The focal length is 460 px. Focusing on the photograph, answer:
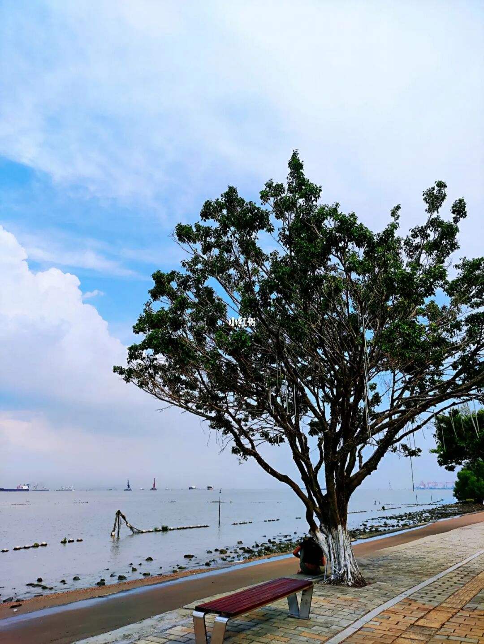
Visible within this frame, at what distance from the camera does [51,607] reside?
1462 cm

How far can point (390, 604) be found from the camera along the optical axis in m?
8.33

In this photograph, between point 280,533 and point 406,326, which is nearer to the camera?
point 406,326

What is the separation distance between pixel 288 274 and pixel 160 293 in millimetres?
3512

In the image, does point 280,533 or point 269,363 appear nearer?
point 269,363

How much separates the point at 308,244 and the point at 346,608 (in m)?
7.14

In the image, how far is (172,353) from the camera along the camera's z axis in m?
11.3

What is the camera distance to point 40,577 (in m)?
22.6

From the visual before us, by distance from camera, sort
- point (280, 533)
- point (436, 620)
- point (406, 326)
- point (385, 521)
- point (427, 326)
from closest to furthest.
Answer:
1. point (436, 620)
2. point (406, 326)
3. point (427, 326)
4. point (280, 533)
5. point (385, 521)

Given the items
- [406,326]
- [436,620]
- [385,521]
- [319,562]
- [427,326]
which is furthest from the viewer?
[385,521]

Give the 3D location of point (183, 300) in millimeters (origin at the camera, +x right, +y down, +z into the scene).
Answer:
(-1465, -532, 11695)

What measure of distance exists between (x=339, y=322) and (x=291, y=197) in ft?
10.7

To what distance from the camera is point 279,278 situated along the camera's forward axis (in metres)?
10.8

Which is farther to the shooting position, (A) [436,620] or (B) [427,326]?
(B) [427,326]

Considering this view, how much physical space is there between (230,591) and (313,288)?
7.64 metres

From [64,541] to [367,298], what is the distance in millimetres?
35735

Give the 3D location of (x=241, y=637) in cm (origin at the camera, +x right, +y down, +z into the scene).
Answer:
(-1, 450, 662)

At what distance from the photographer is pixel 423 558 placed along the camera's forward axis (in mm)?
14602

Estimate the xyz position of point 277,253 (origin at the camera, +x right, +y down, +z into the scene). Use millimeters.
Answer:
(927, -1773, 12062)

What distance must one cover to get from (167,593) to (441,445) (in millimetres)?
29516

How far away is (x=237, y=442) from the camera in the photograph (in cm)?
1184

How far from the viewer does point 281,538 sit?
37.2 meters

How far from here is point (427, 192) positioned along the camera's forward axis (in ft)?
38.3
